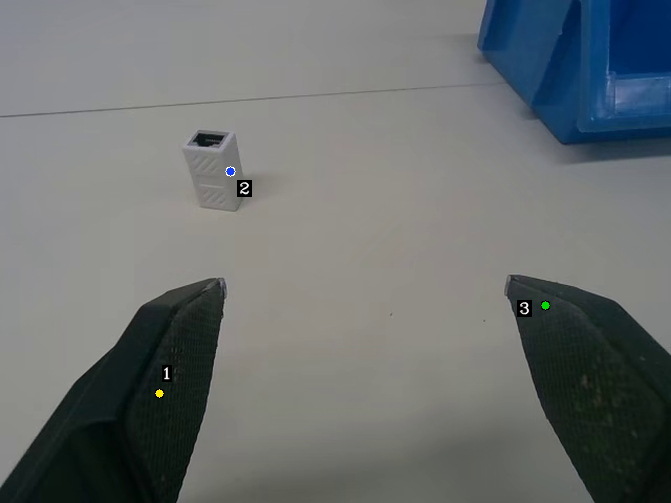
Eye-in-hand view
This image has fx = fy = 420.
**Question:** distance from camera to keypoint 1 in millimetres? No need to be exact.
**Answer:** Around 66 mm

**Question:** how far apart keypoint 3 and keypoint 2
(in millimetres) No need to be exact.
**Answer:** Around 173 mm

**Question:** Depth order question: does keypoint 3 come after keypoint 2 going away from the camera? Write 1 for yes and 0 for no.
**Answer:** 0

